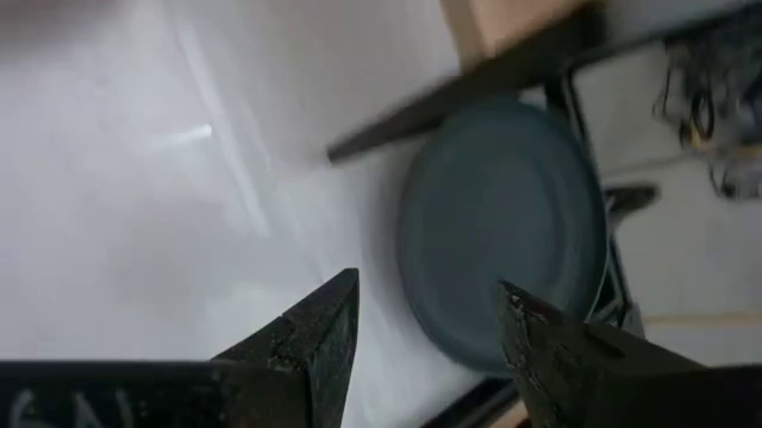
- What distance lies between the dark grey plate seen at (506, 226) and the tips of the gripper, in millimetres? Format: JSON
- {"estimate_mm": 202}
